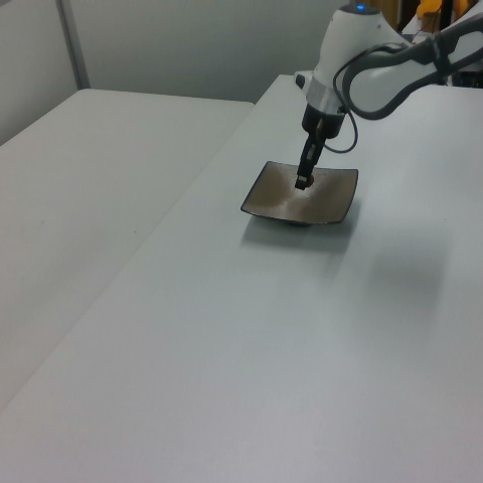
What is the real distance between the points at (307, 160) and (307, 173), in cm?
4.1
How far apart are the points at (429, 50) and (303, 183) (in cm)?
38.7
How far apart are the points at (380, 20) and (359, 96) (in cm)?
15.2
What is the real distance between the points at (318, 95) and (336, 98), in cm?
3.3
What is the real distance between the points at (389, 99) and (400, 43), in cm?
12.9
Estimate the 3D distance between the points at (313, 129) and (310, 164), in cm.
6.5
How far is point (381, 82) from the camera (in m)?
0.944
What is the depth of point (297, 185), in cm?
122.8
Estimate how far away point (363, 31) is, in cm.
101.3
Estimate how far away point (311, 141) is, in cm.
115.3
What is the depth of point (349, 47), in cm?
102.8
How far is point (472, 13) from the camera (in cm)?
88.5
